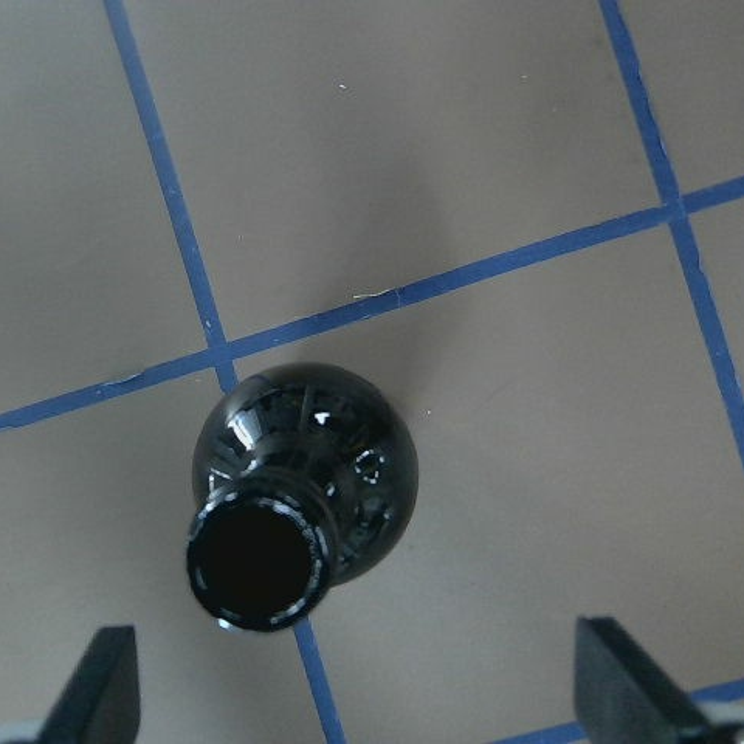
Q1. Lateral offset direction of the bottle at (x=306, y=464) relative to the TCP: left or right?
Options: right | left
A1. left

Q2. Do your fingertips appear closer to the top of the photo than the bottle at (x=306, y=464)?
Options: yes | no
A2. no

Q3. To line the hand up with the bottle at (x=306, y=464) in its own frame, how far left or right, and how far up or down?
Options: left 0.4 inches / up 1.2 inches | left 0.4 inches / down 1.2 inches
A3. left 0.4 inches / up 1.2 inches

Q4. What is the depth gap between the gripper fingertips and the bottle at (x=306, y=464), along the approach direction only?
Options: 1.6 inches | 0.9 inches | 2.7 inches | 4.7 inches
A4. 1.6 inches

